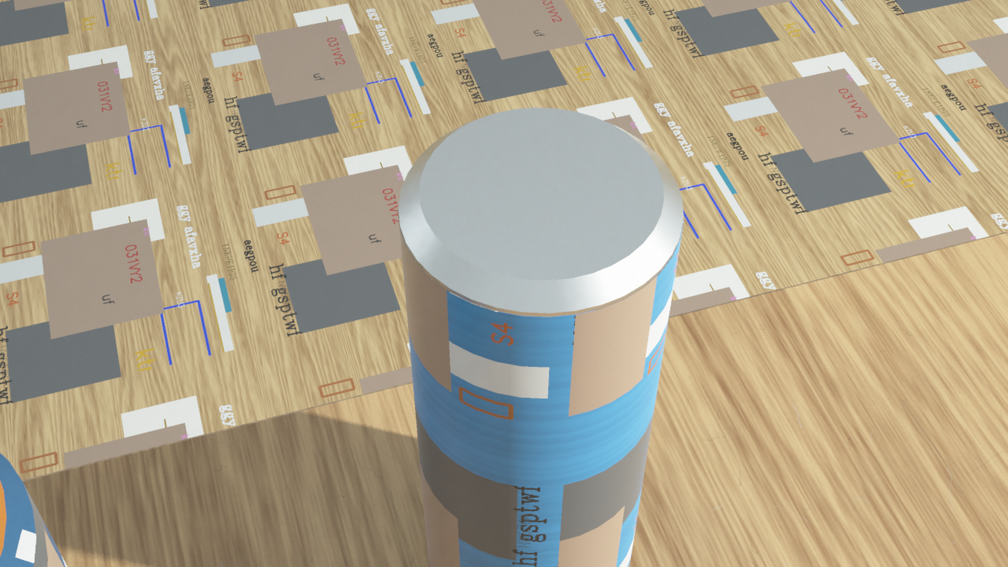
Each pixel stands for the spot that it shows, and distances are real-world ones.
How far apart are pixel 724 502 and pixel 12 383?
1035mm

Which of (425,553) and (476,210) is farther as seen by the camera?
(425,553)

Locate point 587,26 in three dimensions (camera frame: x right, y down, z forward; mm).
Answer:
(106, -324, 1598)

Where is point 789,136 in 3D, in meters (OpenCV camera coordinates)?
(0.330, -0.170, 1.464)

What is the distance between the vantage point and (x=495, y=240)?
224 millimetres

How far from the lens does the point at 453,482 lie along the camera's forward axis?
27.1 centimetres

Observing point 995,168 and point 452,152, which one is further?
point 995,168

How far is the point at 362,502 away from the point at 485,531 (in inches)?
2.91

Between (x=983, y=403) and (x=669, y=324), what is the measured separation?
0.09 m

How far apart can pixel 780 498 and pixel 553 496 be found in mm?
105

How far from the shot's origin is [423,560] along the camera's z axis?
13.08 inches

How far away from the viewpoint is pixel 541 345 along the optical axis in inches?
8.86

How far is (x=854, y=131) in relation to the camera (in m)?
1.47

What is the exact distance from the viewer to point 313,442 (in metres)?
0.36

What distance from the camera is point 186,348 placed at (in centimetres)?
125.7

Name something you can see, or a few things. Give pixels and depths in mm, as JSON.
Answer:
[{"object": "can", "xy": [536, 334], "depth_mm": 223}]

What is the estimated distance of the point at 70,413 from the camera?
3.956ft

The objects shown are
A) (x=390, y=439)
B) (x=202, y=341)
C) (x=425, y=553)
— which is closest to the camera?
(x=425, y=553)
